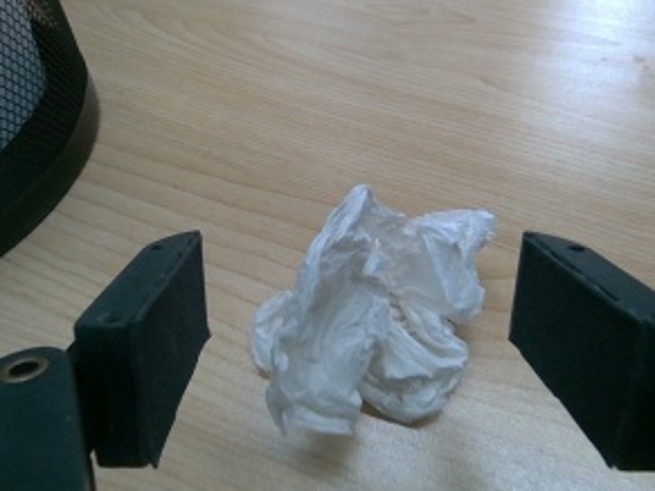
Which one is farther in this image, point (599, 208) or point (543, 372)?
point (599, 208)

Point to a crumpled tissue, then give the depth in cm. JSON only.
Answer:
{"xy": [374, 309], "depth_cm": 13.2}

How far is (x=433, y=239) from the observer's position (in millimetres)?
138

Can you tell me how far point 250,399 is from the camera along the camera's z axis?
0.475ft

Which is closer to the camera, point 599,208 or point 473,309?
point 473,309

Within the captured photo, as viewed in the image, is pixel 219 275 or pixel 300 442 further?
pixel 219 275

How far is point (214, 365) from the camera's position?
0.497 feet

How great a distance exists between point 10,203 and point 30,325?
0.05m

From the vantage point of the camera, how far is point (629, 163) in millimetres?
193

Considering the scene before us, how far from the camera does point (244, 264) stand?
0.571 ft

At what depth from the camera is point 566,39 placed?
0.25 metres

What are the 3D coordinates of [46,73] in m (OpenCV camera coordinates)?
(-0.122, -0.075, 0.207)

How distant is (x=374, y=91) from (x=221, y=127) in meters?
0.07

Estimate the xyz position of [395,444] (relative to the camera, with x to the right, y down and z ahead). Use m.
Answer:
(0.018, 0.054, 0.135)

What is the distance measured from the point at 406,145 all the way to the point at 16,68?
16.2 centimetres

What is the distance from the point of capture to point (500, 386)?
0.14 meters

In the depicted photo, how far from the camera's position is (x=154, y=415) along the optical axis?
73 millimetres

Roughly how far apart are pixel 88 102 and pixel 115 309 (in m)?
0.18
